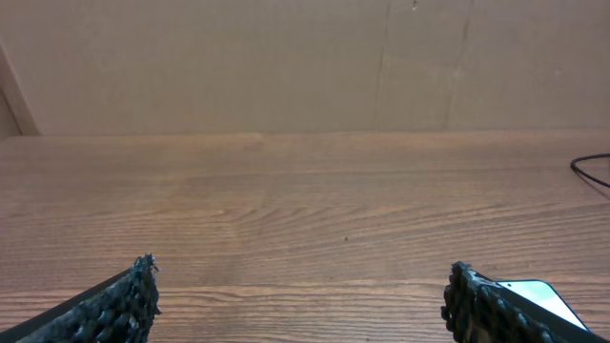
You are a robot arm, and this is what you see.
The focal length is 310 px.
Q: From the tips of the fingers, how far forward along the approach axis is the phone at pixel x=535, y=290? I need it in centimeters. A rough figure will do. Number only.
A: 13
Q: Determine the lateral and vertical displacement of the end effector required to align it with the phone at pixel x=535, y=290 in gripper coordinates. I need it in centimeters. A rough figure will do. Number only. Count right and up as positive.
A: [+21, -15]
